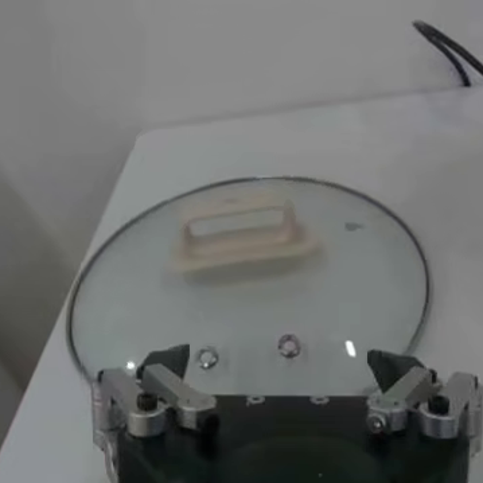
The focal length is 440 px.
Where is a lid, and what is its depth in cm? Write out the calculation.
Position in the image: (264, 271)
Endpoints: (76, 286), (428, 286)
Apparent span = 428 - 76 = 352 px
Real span: about 27.8 cm
Depth = focal length * real span / apparent span = 440 * 27.8 / 352 = 34.8 cm
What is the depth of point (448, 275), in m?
0.33
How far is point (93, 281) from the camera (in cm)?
36.7
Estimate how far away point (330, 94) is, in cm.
59.6
